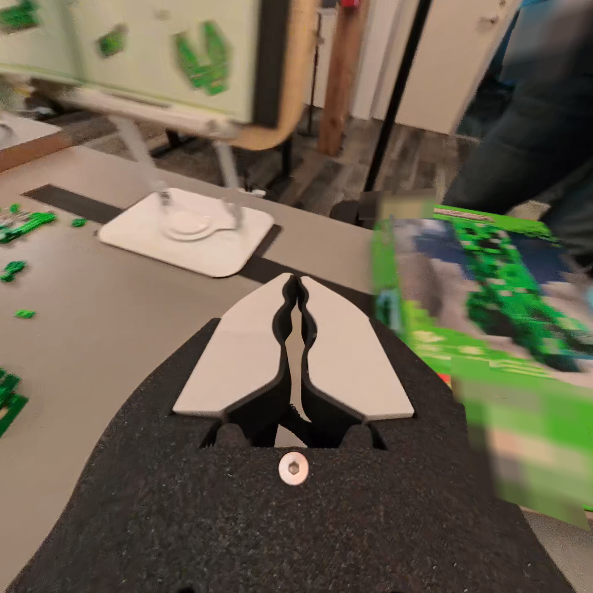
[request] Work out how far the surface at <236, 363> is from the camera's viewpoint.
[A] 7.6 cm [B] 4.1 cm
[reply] [A] 7.6 cm
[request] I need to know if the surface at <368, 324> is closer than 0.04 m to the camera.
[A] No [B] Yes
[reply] [A] No
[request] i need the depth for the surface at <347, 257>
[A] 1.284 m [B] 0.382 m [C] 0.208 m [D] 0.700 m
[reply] [B] 0.382 m
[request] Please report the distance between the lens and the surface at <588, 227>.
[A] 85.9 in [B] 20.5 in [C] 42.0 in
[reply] [B] 20.5 in
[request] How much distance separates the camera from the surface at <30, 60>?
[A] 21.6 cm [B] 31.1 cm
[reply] [A] 21.6 cm
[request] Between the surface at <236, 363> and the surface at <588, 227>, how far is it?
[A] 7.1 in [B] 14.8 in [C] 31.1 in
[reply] [C] 31.1 in
